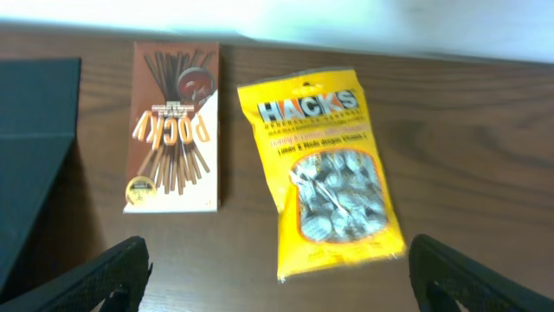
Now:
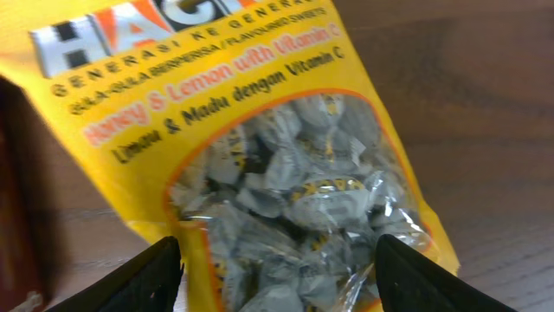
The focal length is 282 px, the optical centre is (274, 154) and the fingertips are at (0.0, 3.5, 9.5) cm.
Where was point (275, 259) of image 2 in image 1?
[323, 210]
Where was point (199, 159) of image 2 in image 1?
[303, 163]
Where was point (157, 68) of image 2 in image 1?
[298, 127]
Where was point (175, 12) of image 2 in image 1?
[305, 108]
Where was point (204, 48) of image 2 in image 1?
[311, 123]
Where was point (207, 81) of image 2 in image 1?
[313, 135]
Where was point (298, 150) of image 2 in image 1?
[340, 174]
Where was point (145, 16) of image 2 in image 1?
[295, 107]
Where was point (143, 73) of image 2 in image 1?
[293, 127]
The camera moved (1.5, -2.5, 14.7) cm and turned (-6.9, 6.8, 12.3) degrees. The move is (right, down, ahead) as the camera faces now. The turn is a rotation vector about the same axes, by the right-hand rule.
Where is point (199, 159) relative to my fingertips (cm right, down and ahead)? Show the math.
Match in image 1: (303, 163)
Lens distortion: small
Without the rotation = (303, 163) rotated by (6.9, -6.8, -12.3) degrees = (267, 126)
Disparity in x = 267 - 199 = 68 px
Pixels from centre = 267 - 274 = -7 px
Depth = (focal length * move right - pixels from centre * move ahead) / disparity = (282 * 1.5 - (-7) * 14.7) / 68 = (423 - (-102.9)) / 68 = 525.9 / 68 = 7.7 cm
Right of the camera = (x - centre x) * depth / focal length = (199 - 274) * 7.7 / 282 = -2.0 cm
Down from the camera = (y - centre y) * depth / focal length = (159 - 154) * 7.7 / 282 = 0.1 cm
Offset = (right, down, depth) - fingertips = (-2.0, 0.1, 7.7) - (0.0, 3.5, 9.5) = (-2.0, -3.4, -1.8) cm
Between the fingers? no
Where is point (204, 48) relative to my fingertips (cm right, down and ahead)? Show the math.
Match in image 1: (311, 123)
Lens distortion: small
Without the rotation = (311, 123) rotated by (6.9, -6.8, -12.3) degrees = (267, 85)
Disparity in x = 267 - 204 = 63 px
Pixels from centre = 267 - 274 = -7 px
Depth = (focal length * move right - pixels from centre * move ahead) / disparity = (282 * 1.5 - (-7) * 14.7) / 63 = (423 - (-102.9)) / 63 = 525.9 / 63 = 8.3 cm
Right of the camera = (x - centre x) * depth / focal length = (204 - 274) * 8.3 / 282 = -2.1 cm
Down from the camera = (y - centre y) * depth / focal length = (48 - 154) * 8.3 / 282 = -3.1 cm
Offset = (right, down, depth) - fingertips = (-2.1, -3.1, 8.3) - (0.0, 3.5, 9.5) = (-2.1, -6.6, -1.2) cm
Between the fingers? no
